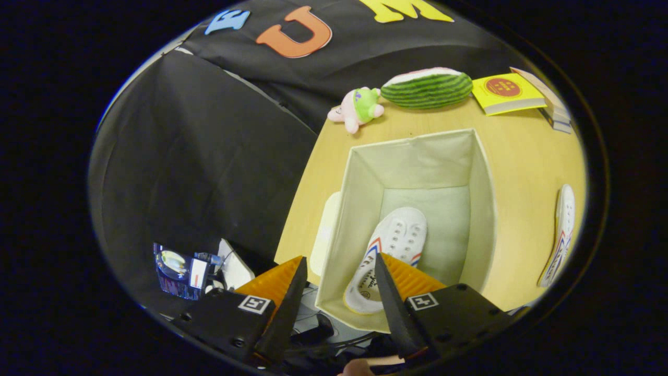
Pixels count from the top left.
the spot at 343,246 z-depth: 23.2 cm
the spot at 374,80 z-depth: 58.6 cm
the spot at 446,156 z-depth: 22.0 cm
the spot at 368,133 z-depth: 54.0 cm
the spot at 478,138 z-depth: 14.6 cm
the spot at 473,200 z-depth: 23.4 cm
